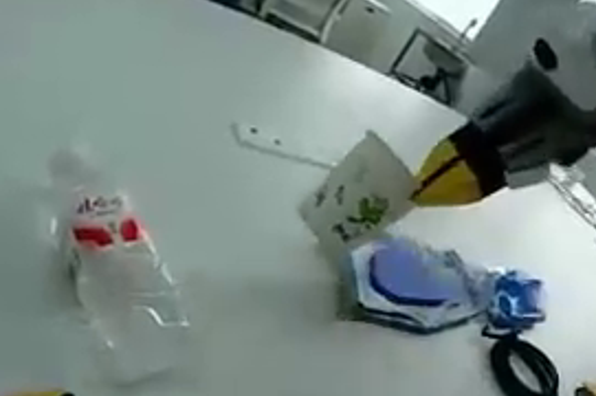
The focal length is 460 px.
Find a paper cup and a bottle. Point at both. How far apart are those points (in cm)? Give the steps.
Paper cup: at (363, 196), depth ≈ 32.4 cm
Bottle: at (128, 295), depth ≈ 24.4 cm
Offset in the image plane ≈ 15.0 cm
Depth offset = 32.4 - 24.4 = 8.0 cm
Total distance = √(offset in the image plane² + depth offset²) = √(15.0² + 8.0²) = 17.0 cm
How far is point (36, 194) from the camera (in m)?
0.306
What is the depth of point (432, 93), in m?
3.234
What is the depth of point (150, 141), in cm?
44.6
